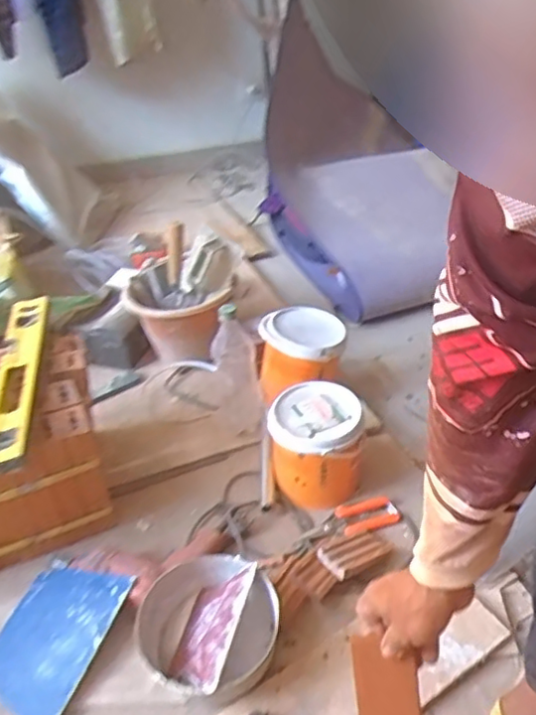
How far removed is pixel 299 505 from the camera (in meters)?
1.04

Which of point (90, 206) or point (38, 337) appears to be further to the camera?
point (90, 206)

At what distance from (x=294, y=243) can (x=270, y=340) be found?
807 mm

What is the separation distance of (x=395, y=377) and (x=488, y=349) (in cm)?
101.1

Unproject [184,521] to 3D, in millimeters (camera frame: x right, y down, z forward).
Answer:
(-144, 285, 1056)

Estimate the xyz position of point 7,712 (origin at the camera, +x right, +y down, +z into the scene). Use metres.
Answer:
(-0.338, 0.463, 0.796)

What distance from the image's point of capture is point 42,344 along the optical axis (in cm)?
103.8

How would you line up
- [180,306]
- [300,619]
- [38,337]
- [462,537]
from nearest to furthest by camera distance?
[462,537] < [300,619] < [38,337] < [180,306]

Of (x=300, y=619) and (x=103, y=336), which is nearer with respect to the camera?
(x=300, y=619)

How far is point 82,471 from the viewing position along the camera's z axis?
95.3 cm

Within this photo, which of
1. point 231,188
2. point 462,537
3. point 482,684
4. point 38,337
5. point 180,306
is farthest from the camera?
point 231,188

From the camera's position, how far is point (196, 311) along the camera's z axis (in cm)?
131.3

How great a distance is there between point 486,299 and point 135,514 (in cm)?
85.7

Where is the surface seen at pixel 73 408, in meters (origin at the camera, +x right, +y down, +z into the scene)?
(-0.295, 0.079, 0.948)

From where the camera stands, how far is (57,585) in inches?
35.63

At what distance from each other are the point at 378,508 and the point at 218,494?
0.28 m

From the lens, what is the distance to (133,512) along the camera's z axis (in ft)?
3.50

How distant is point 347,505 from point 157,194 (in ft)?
5.15

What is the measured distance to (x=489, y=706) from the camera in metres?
0.77

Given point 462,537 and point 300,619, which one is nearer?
point 462,537

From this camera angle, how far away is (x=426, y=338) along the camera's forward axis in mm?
1451

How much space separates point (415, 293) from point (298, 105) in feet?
2.36

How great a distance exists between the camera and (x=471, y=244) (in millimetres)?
350
